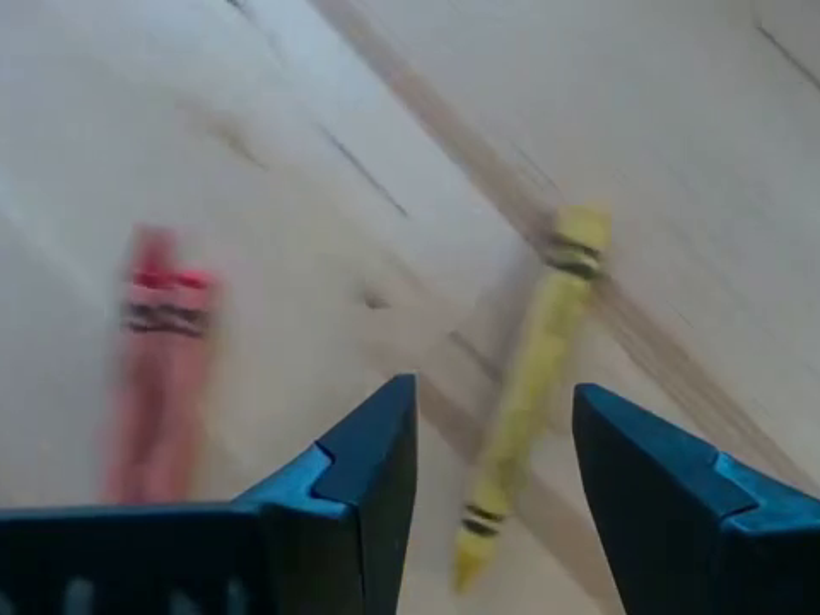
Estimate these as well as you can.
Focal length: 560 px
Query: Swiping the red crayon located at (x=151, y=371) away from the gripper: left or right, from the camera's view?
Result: left
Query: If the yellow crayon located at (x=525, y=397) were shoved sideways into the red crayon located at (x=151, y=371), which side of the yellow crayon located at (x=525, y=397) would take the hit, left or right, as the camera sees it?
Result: left
